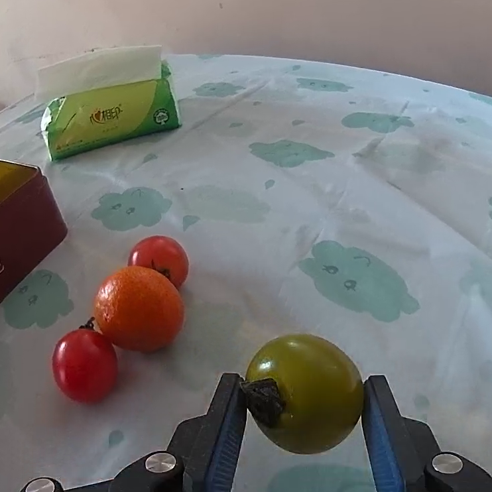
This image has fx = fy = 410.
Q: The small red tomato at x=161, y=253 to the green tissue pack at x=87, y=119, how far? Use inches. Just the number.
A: 8.9
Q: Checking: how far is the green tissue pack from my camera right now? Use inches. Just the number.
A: 12.5
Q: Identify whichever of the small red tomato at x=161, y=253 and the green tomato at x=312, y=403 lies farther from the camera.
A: small red tomato
